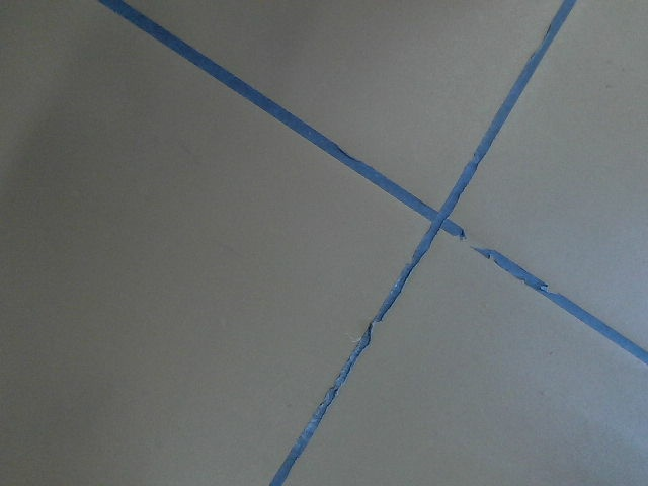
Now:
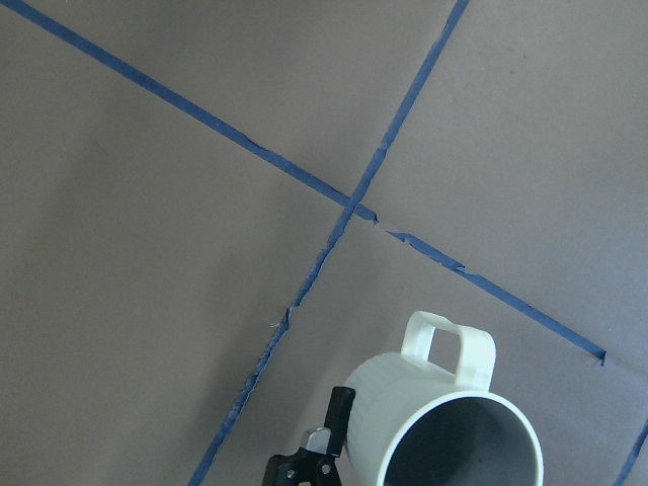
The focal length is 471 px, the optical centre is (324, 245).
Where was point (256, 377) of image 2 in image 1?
[336, 391]
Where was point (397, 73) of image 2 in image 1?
[494, 83]
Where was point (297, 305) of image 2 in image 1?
[379, 320]
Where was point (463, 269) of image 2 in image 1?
[545, 288]
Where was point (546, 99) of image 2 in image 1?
[641, 115]
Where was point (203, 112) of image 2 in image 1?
[295, 120]
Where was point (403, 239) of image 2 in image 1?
[488, 256]
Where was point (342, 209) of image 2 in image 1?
[430, 223]
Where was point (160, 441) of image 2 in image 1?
[238, 451]
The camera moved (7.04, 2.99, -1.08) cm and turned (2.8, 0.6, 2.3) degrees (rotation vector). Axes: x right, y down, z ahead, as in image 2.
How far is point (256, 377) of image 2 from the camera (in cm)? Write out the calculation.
Same point in image 1: (336, 391)
Lens distortion: small
Corrected for the turn = (336, 391) rotated by (-2.8, -0.6, -2.3) degrees = (338, 416)
Disparity in x = 338 - 256 = 82 px
Pixels from centre = 338 - 324 = 14 px
Depth = (focal length * move right - pixels from centre * move ahead) / disparity = (471 * 7.04 - 14 * (-1.08)) / 82 = (3315.84 - (-15.12)) / 82 = 3330.96 / 82 = 40.6 cm
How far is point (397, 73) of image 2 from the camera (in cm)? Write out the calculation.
Same point in image 1: (494, 83)
Lens distortion: small
Corrected for the turn = (494, 83) rotated by (-2.8, -0.6, -2.3) degrees = (480, 102)
Disparity in x = 480 - 397 = 83 px
Pixels from centre = 480 - 324 = 156 px
Depth = (focal length * move right - pixels from centre * move ahead) / disparity = (471 * 7.04 - 156 * (-1.08)) / 83 = (3315.84 - (-168.48)) / 83 = 3484.32 / 83 = 42.0 cm
